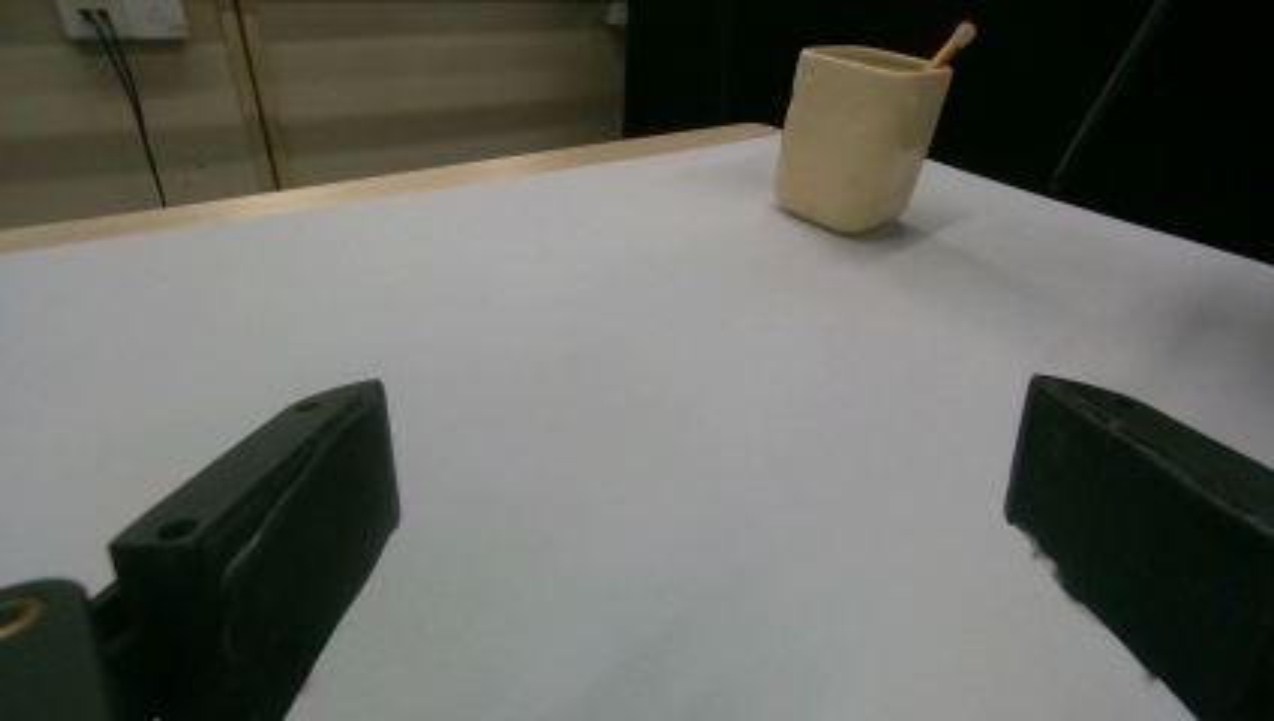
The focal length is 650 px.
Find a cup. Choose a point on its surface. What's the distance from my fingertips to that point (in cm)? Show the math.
Where the fingertips would meet: pixel (693, 404), depth ≈ 11.4 cm
Cup: pixel (869, 97), depth ≈ 40.7 cm
Ahead = object depth − fingertip depth = 40.7 − 11.4 = 29.3 cm
Right of the fingertips ≈ 13.6 cm
Down from the fingertips ≈ -17.3 cm
Total distance = √(ahead² + right² + down²) = √(29.3² + 13.6² + (-17.3)²) = 36.6 cm
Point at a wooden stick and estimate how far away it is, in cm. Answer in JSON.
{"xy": [957, 43], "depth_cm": 42.0}
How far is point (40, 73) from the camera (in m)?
1.079
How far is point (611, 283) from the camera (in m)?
0.370
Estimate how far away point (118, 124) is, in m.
1.172
